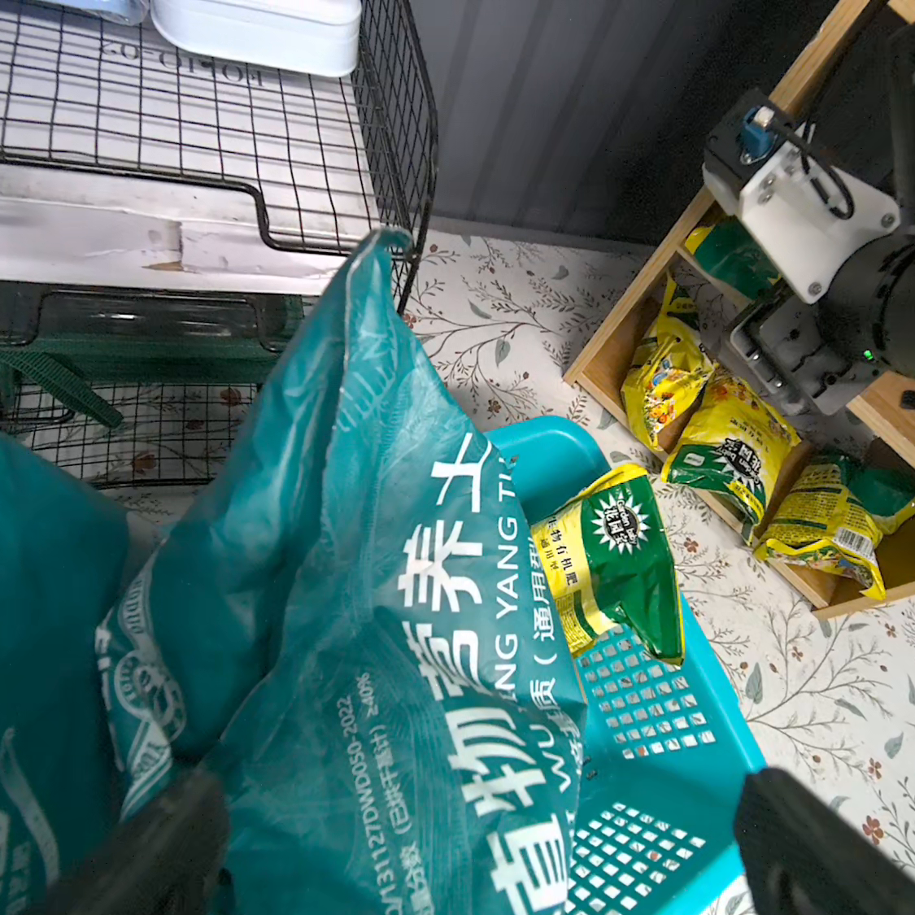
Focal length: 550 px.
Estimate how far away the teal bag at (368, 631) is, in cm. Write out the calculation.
Physical size ≈ 13.7 cm
Edges: (111, 716), (542, 575)
Size in pixels = √((542 - 111)² + (716 - 575)²) = 453 px
Depth = focal length · physical size / size in pixels = 550 · 13.7 / 453 = 16.6 cm
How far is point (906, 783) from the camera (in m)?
0.47
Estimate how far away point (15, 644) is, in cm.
11.1
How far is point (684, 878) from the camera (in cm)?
28.3
